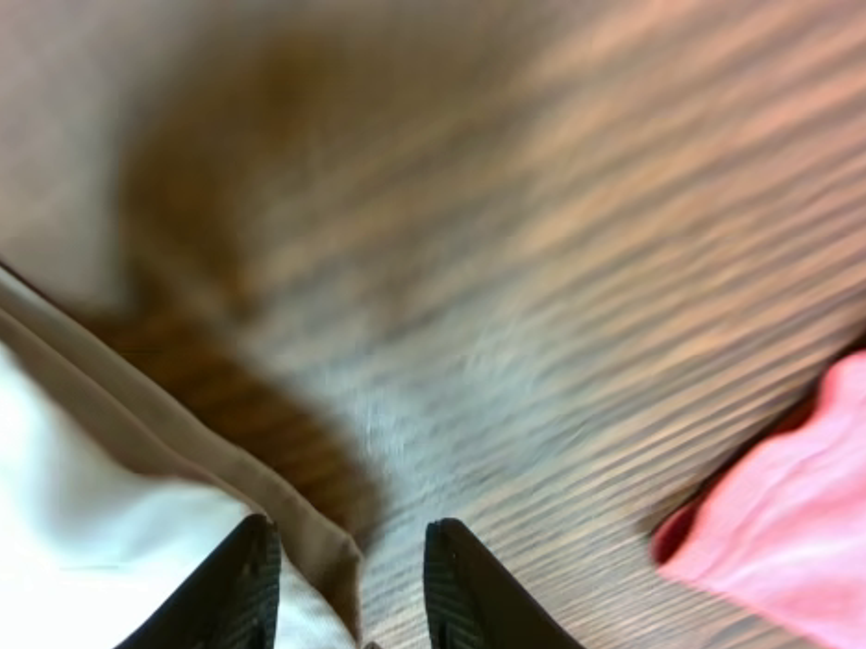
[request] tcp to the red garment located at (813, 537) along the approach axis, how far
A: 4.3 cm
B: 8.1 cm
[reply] A
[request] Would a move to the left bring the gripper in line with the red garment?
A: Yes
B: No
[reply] B
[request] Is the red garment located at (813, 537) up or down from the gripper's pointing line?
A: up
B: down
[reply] B
